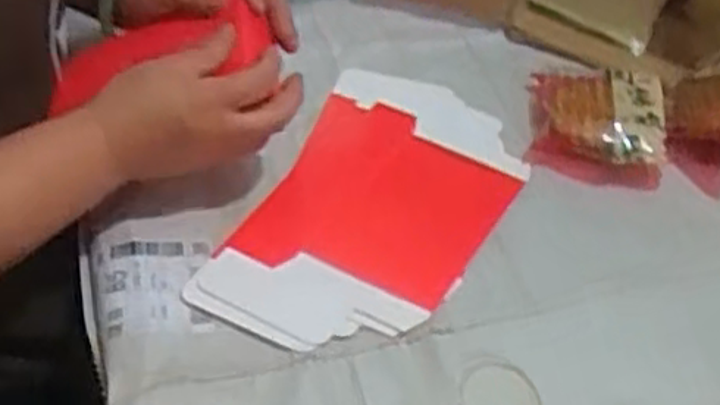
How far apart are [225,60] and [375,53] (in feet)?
0.801

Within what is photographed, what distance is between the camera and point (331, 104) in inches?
29.31

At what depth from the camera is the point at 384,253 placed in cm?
67.6

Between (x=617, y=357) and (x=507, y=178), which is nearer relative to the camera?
(x=617, y=357)

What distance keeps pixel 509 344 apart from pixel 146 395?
21.6 cm

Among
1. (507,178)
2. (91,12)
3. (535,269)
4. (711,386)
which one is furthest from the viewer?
(91,12)

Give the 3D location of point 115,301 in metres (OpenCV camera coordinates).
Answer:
(-0.149, 0.061, 0.575)

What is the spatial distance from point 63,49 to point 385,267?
26.2cm

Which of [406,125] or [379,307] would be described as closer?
[379,307]

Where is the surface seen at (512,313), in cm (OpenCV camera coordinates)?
(9.7, 7.1, 57.8)

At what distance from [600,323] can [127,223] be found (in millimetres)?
316

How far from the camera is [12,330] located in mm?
615

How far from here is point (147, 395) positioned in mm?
516

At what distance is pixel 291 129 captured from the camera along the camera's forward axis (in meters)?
0.725

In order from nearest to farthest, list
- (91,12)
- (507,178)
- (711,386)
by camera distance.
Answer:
(711,386) < (507,178) < (91,12)

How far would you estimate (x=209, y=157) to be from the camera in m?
0.579

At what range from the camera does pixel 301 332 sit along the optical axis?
1.847 feet

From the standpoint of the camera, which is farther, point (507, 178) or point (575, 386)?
point (507, 178)

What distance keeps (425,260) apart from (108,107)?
24.7cm

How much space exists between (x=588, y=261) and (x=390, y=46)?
11.99 inches

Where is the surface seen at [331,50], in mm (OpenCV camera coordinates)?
(-24, -131, 798)

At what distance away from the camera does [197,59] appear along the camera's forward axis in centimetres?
58.4

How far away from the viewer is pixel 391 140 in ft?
2.289
